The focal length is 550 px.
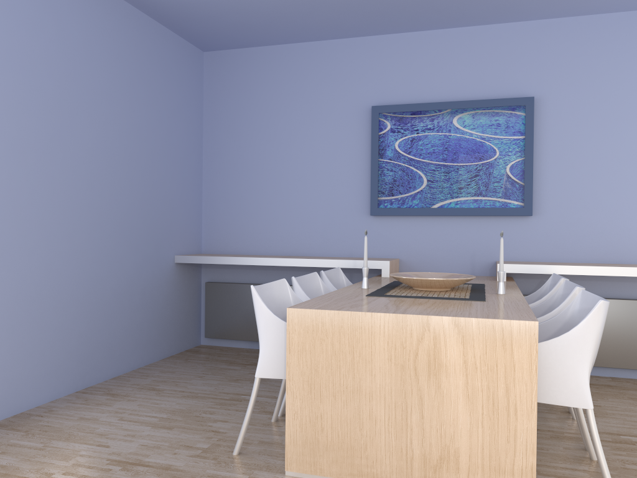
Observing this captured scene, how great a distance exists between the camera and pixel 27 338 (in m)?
3.17

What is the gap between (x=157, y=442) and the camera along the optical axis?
2.71 meters

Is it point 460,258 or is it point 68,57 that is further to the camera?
point 460,258

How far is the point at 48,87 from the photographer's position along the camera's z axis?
3.30m

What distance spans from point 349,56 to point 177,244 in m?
2.16

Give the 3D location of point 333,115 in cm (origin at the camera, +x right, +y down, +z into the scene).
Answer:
(13, -106, 472)

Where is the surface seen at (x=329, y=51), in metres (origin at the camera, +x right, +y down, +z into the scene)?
(0.09, -1.61, 4.73)

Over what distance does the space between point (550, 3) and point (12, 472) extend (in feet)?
14.1

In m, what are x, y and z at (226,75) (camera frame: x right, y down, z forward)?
(-0.83, -1.48, 5.01)

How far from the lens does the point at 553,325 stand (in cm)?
260

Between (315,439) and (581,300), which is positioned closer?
(315,439)

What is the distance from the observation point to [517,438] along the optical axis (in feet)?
6.84

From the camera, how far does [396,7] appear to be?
13.2ft

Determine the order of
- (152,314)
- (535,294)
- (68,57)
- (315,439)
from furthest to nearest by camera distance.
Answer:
(152,314) > (535,294) > (68,57) > (315,439)

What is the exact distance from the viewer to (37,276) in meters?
3.24

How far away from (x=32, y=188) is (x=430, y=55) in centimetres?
310

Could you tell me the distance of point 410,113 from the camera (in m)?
4.45

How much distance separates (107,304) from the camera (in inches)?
151

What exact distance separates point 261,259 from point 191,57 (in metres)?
1.94

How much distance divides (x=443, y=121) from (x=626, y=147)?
1.34m

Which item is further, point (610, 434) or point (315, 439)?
point (610, 434)

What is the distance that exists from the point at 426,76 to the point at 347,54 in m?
0.70

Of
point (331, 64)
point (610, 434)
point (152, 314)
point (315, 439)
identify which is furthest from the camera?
point (331, 64)
